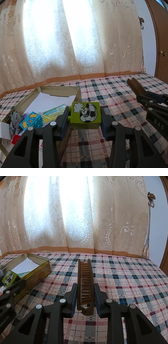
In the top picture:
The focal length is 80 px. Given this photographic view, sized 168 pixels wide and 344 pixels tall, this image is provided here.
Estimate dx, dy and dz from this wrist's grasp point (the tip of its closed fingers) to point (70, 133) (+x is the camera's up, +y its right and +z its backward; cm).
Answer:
(-7.5, -3.2, -3.2)

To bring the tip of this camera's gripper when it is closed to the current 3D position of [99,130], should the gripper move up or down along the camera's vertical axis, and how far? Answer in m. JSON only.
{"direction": "down", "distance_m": 0.068}

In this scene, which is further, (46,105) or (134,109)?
(46,105)

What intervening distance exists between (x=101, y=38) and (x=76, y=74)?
25.4 cm

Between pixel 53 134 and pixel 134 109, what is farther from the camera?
pixel 134 109

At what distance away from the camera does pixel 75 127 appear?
3.71 inches

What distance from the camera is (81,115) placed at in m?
0.090

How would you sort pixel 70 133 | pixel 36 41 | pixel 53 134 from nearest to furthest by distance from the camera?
pixel 53 134, pixel 70 133, pixel 36 41

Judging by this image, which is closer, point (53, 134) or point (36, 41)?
point (53, 134)

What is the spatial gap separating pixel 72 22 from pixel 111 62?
0.313m

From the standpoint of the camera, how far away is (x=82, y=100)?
287mm

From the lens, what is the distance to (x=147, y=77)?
42.6 centimetres

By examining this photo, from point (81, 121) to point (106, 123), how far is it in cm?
2.9

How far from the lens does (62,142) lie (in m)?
0.114

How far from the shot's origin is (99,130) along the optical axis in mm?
163

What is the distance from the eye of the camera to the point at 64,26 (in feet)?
0.993

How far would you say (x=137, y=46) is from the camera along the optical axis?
39.1cm

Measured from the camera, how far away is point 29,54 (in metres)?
0.331

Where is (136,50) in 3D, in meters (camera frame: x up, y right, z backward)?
(0.230, 0.348, -0.402)

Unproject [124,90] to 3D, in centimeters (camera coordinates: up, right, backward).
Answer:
(-2.6, 17.6, -31.3)

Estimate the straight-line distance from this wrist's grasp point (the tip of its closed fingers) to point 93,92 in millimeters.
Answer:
202

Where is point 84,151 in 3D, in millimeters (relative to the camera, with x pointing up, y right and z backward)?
(-133, 2, -115)

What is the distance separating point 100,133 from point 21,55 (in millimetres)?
511

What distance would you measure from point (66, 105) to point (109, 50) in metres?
0.360

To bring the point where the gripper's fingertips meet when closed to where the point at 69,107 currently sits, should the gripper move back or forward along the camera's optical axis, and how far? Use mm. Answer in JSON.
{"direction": "back", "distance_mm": 25}

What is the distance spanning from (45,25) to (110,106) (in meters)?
0.488

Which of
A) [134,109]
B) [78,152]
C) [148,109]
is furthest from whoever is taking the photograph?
[134,109]
